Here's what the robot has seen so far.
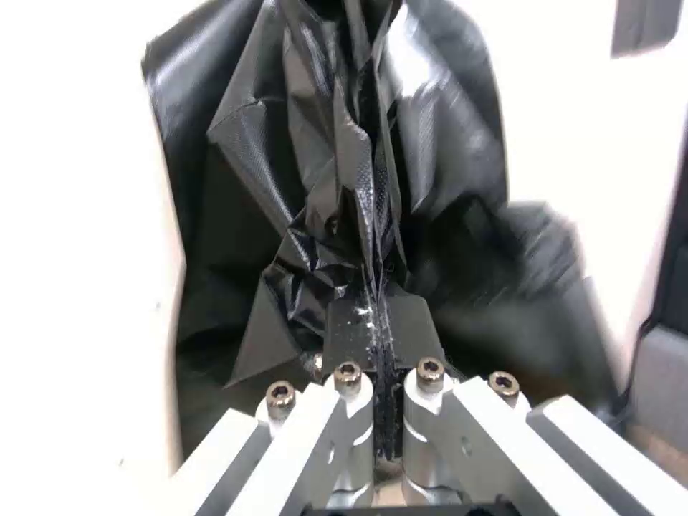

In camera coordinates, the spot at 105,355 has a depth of 31.1 cm.
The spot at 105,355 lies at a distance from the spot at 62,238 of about 8.4 cm.
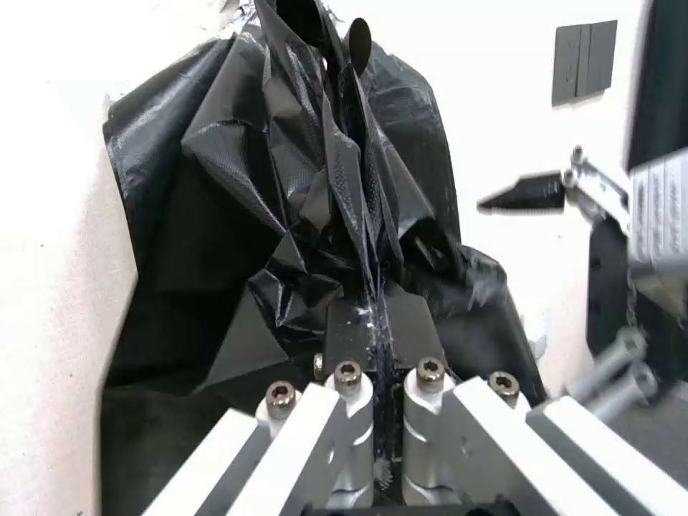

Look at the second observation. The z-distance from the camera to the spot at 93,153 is 29.4 cm.
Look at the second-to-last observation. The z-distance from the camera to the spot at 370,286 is 13.1 cm.
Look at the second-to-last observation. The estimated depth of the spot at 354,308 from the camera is 12.3 cm.
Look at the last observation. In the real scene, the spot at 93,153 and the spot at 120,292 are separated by 9.4 cm, point to point.
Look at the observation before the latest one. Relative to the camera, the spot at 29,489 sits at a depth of 30.1 cm.
